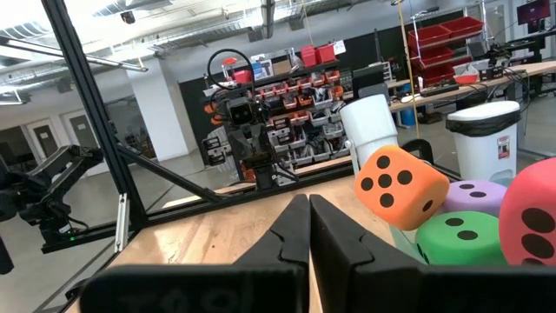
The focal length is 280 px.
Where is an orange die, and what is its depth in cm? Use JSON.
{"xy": [402, 187], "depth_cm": 30.5}
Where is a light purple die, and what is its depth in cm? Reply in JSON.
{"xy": [475, 196], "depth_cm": 33.0}
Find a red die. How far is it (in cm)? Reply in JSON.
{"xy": [527, 209], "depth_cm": 18.2}
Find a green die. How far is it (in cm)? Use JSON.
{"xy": [456, 238], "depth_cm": 26.7}
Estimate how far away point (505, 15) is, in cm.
362.9
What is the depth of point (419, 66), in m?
3.604
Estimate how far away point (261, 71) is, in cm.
213.7
